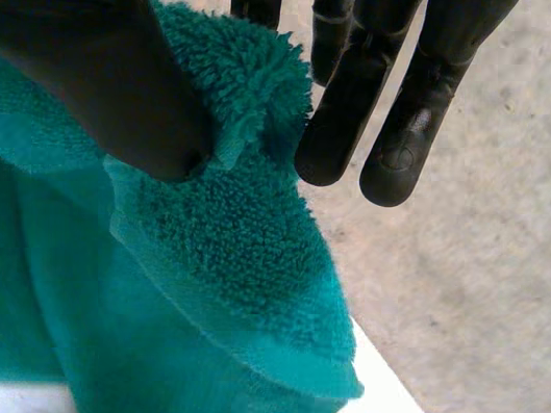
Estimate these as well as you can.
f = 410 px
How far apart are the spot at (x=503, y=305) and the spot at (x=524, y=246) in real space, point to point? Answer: approx. 9.2 centimeters
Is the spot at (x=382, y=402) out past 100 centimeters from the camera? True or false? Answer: false
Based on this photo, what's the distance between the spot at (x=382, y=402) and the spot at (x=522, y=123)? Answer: approx. 42.7 centimeters
